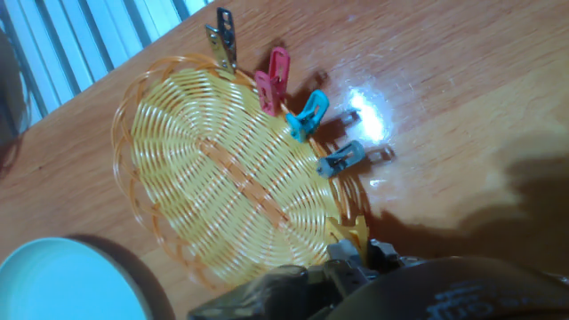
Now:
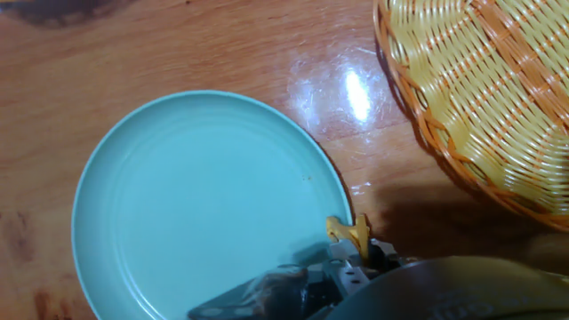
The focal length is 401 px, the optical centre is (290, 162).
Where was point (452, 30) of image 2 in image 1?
[193, 168]
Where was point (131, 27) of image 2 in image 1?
[11, 190]
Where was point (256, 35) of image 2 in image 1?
[84, 184]
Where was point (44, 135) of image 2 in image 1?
out of view
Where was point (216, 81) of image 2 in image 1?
[66, 221]
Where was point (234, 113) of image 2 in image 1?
[73, 247]
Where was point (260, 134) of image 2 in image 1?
[95, 258]
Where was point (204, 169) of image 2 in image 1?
[68, 287]
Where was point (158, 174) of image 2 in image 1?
[42, 294]
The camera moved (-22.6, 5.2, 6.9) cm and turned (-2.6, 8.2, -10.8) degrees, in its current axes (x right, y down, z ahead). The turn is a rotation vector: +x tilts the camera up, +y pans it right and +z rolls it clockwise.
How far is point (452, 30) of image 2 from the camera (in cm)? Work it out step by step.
Same point in image 1: (193, 168)
Lens distortion: small
Without the rotation = (193, 168) rotated by (2.6, -8.2, 10.8) degrees = (132, 125)
Parallax in x = 132 - 452 = -320 px
Pixels from centre = 132 - 290 = -158 px
Depth = (focal length * move right - pixels from centre * move ahead) / parallax = (401 * (-22.6) - (-158) * 6.9) / (-320) = (-9062.6 - (-1090.2)) / (-320) = -7972.4 / (-320) = 24.9 cm
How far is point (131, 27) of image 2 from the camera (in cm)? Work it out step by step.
Same point in image 1: (11, 190)
Lens distortion: small
Without the rotation = (11, 190) rotated by (2.6, -8.2, 10.8) degrees = (-83, 109)
Parallax in x = -83 - 131 = -214 px
Pixels from centre = -83 - 290 = -373 px
Depth = (focal length * move right - pixels from centre * move ahead) / parallax = (401 * (-22.6) - (-373) * 6.9) / (-214) = (-9062.6 - (-2573.7)) / (-214) = -6488.9 / (-214) = 30.3 cm
